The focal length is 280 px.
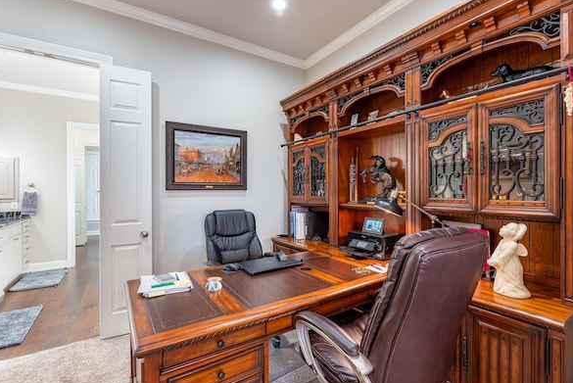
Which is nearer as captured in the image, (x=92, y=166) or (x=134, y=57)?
(x=134, y=57)

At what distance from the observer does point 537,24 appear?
59.9 inches

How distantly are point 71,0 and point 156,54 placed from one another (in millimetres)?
742

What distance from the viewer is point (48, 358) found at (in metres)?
2.30

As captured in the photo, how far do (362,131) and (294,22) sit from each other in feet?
4.68

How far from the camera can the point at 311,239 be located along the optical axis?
3.26m

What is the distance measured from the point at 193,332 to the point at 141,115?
229cm

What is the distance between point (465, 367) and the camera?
160 centimetres

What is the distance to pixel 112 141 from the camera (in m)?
2.59

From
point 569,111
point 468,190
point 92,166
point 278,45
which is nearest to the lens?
point 569,111

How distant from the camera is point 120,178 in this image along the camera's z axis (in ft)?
8.64

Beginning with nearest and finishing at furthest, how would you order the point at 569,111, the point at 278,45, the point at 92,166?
the point at 569,111, the point at 278,45, the point at 92,166

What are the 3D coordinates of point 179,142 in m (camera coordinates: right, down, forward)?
(-1.15, -0.53, 3.03)

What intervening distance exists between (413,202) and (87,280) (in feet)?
15.2

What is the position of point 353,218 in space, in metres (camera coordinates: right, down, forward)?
(0.72, 0.29, 2.97)

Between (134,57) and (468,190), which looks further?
(134,57)

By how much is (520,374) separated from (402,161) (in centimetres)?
169

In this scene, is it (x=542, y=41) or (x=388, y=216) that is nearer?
(x=542, y=41)

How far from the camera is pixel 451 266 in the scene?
3.25ft

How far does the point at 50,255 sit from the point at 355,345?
5.68 m

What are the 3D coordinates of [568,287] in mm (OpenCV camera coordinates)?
(1433, 488, 1380)

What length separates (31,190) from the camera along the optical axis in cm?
467

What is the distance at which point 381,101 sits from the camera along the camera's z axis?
2785 mm
